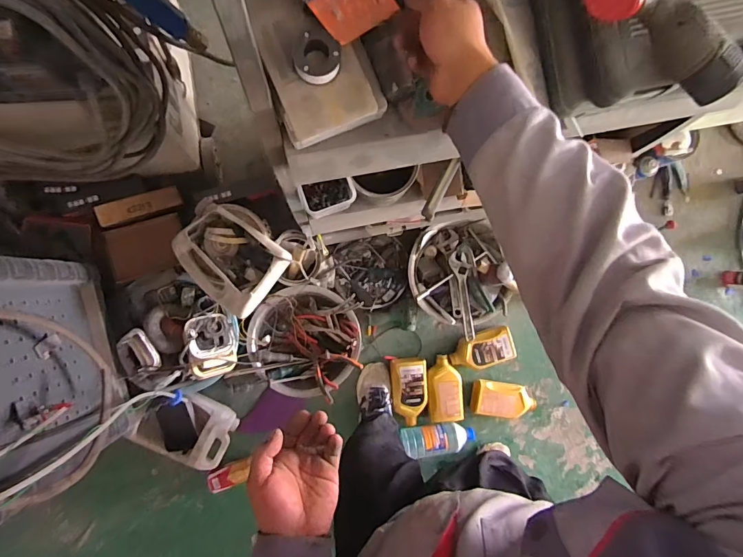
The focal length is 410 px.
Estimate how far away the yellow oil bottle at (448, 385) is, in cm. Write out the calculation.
Opposite edges: (443, 355), (446, 422)
True size ~ 22.8 cm
Apparent size = sqrt((446 - 443)**2 + (422 - 355)**2) = 67 px
Distance = focal length * true size / apparent size = 410 * 22.8 / 67 = 139.5 cm
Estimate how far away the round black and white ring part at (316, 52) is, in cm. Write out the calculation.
Opposite edges: (317, 27), (317, 86)
True size ~ 6.7 cm
Apparent size = 86 - 27 = 59 px
Distance = focal length * true size / apparent size = 410 * 6.7 / 59 = 46.6 cm
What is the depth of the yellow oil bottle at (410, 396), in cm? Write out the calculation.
Opposite edges: (407, 358), (410, 426)
True size ~ 22.8 cm
Apparent size = sqrt((410 - 407)**2 + (426 - 358)**2) = 68 px
Distance = focal length * true size / apparent size = 410 * 22.8 / 68 = 137.5 cm
